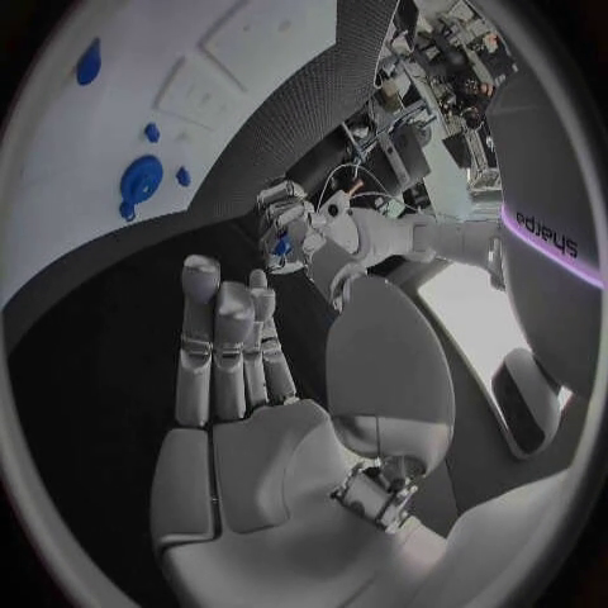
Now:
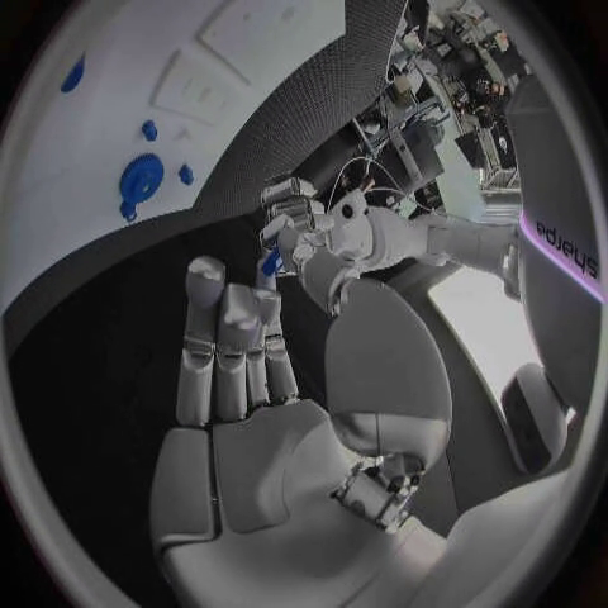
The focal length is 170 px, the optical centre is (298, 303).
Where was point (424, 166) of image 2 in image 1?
[412, 167]
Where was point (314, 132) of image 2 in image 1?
[305, 136]
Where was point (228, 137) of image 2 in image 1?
[224, 141]
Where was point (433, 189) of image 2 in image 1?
[421, 190]
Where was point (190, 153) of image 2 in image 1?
[188, 156]
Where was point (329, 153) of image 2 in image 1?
[319, 157]
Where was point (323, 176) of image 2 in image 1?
[312, 180]
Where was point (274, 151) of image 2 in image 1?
[266, 155]
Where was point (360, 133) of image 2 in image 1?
[349, 137]
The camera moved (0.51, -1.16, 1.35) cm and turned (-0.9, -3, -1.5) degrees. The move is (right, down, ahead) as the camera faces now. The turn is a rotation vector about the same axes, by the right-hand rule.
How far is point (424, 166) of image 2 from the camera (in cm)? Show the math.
Same point in image 1: (412, 167)
Lens distortion: too large to triangulate
Depth by eye ≈ 88.6 cm
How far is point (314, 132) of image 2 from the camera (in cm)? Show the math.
Same point in image 1: (305, 136)
Lens distortion: small
Corrected for the turn = (305, 136) rotated by (0.9, 3, 1.5) degrees = (319, 130)
Parallax in x = 319 - 314 = 5 px, too small to triangulate
Depth by eye ≈ 41.2 cm
